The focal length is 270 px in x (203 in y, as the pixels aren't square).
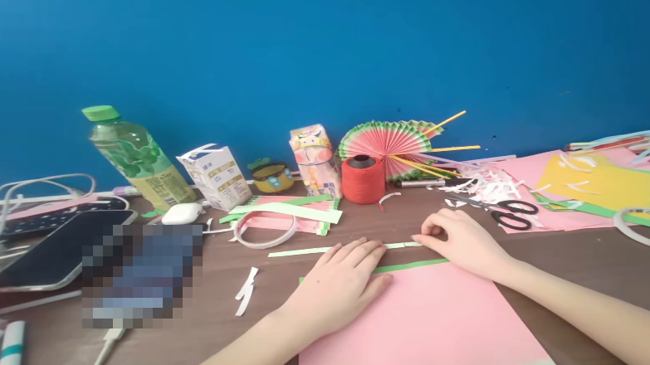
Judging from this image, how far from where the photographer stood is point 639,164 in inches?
15.63

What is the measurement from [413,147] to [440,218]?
15.2 cm

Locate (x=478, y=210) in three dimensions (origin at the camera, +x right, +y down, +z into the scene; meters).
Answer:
(0.233, 0.058, 0.375)

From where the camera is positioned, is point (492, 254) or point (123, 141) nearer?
point (492, 254)

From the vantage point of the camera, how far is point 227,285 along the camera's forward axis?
0.326 m

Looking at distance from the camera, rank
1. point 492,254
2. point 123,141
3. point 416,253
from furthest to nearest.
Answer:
point 123,141 → point 416,253 → point 492,254

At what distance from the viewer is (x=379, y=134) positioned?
1.246ft

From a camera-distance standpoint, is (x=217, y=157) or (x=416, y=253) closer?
(x=416, y=253)

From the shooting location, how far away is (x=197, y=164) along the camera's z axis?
1.243 feet

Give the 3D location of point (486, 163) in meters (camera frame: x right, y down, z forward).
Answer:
(0.314, -0.050, 0.476)

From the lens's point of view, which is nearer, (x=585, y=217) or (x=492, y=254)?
(x=492, y=254)

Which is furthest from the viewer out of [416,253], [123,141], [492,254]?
[123,141]

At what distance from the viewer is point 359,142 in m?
0.405

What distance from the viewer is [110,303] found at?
32.4 cm

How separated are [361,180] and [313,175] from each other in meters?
0.095

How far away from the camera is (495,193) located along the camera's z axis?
39.3cm

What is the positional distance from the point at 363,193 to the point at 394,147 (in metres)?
0.105

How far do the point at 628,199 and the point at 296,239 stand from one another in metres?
0.503

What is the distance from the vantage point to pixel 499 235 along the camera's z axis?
13.13 inches

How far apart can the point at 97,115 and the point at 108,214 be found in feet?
0.547

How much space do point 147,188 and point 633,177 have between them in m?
0.779

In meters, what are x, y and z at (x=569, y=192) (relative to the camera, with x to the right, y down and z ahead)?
(0.390, 0.022, 0.372)

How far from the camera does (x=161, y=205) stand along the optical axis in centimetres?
45.8
